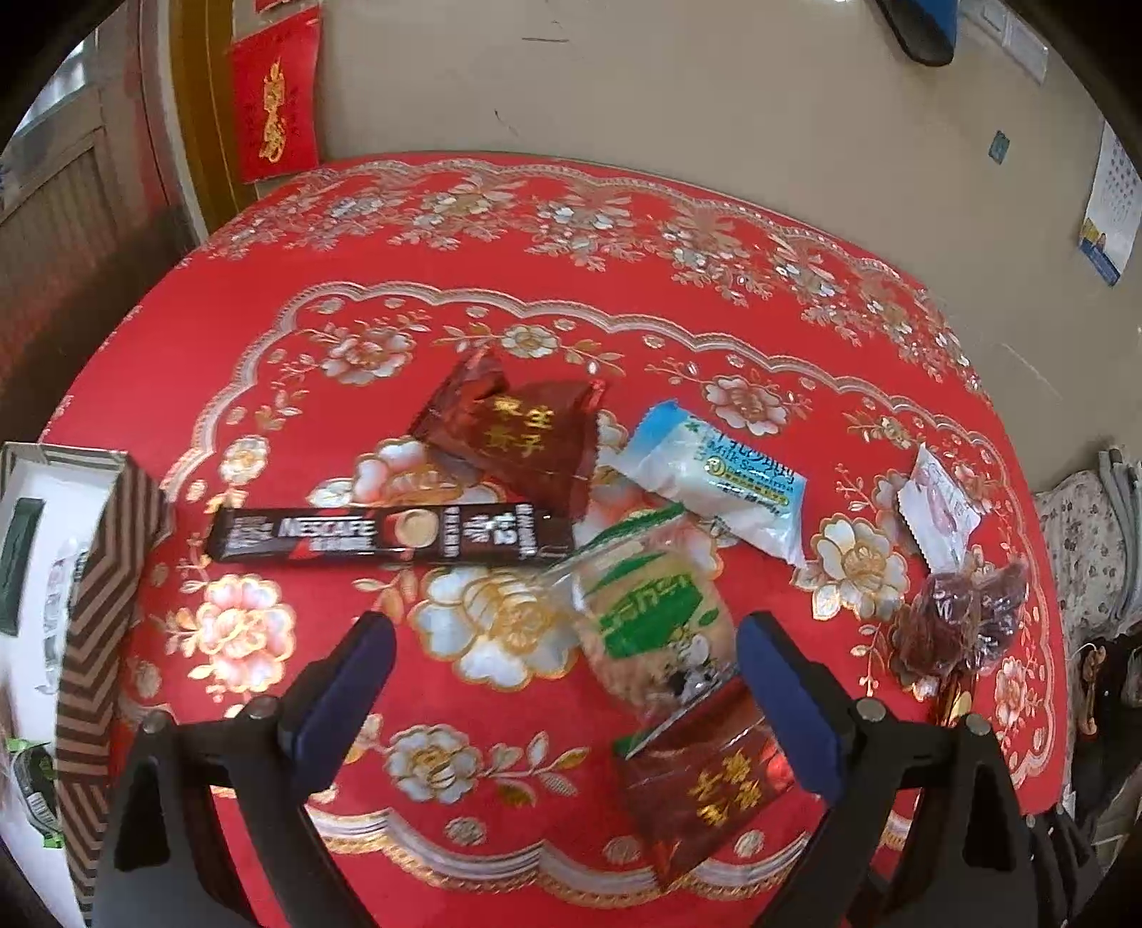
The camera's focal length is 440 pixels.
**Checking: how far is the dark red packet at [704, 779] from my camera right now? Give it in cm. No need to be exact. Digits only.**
10

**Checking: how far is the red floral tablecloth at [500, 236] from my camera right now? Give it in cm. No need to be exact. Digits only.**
28

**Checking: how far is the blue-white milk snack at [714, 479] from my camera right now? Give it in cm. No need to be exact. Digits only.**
16

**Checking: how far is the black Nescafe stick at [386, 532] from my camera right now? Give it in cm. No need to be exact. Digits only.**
15

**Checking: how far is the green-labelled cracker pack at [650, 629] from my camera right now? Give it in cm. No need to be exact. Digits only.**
12

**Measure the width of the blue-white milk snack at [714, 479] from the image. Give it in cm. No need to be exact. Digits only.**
3

